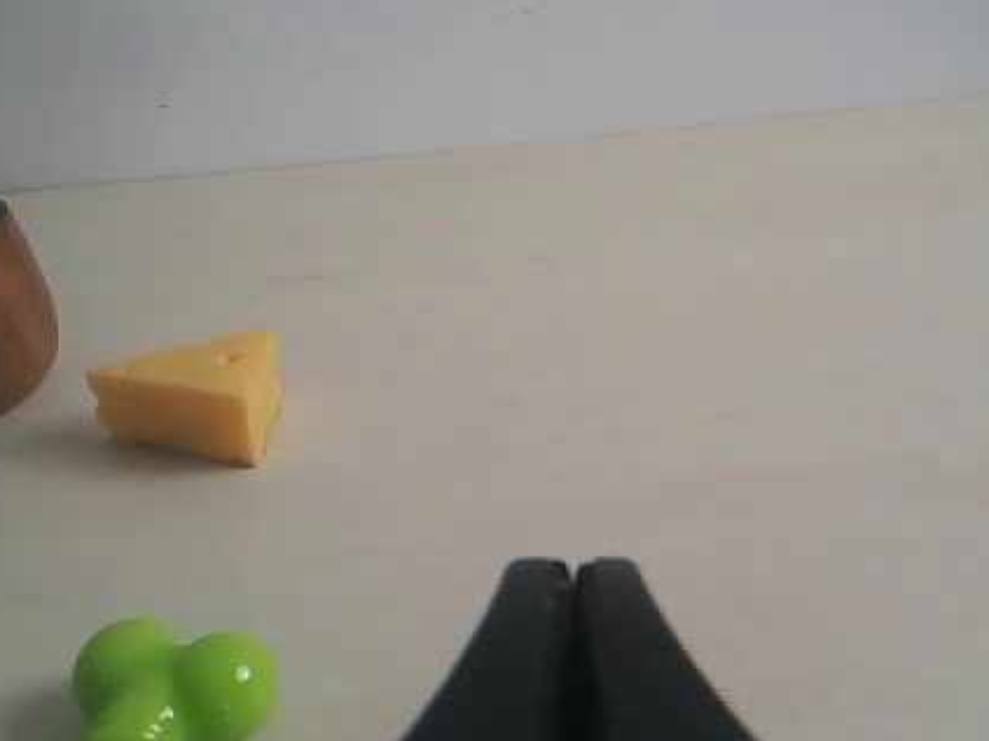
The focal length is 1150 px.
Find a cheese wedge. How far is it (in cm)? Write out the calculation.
Pixel: (204, 398)
Edge pixels: (104, 423), (282, 393)
Apparent span = √((282 − 104)² + (423 − 393)²) = 181 px
Real span ≈ 6.8 cm
Distance = focal length × real span / apparent span = 1150 × 6.8 / 181 = 43.2 cm
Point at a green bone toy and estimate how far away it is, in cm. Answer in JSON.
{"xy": [157, 697], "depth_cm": 31.0}
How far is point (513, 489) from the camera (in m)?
0.415
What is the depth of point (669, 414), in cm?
44.9
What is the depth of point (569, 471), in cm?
42.2
